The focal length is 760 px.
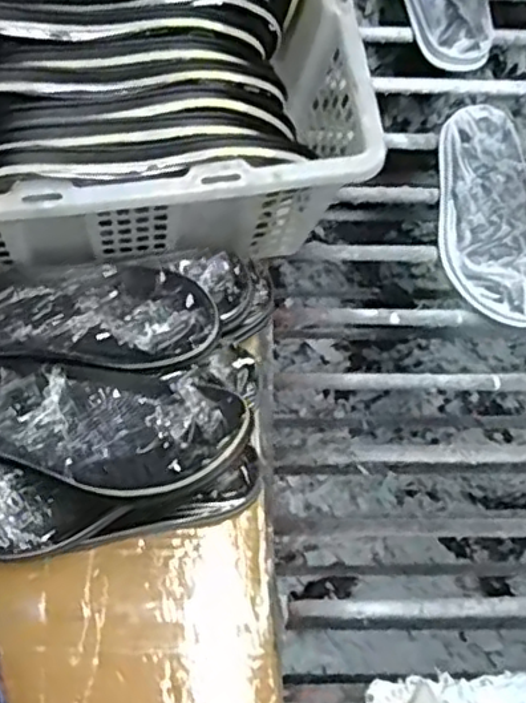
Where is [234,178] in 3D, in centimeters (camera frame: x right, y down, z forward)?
(-2.1, -11.4, 51.2)

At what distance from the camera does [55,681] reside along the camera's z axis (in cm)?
52.3

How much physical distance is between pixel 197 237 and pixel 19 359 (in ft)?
0.556

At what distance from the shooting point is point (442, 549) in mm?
1206

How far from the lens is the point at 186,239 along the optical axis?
0.604 metres

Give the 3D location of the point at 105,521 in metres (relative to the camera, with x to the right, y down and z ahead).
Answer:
(-0.114, 0.123, 0.531)

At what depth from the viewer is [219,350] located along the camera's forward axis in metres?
0.585

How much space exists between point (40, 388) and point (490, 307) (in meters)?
0.419

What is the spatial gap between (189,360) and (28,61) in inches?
9.20

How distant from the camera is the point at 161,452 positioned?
0.493 m

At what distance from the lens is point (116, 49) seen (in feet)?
1.735

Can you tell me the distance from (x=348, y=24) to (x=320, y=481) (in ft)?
2.577

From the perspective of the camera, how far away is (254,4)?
1.848 ft

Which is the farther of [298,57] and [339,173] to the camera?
[298,57]

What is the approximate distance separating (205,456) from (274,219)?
0.698ft

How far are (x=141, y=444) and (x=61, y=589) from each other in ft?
0.471

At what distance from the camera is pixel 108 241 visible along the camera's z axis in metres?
0.580

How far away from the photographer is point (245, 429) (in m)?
0.484

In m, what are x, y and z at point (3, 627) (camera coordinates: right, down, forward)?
(-0.190, 0.203, 0.528)
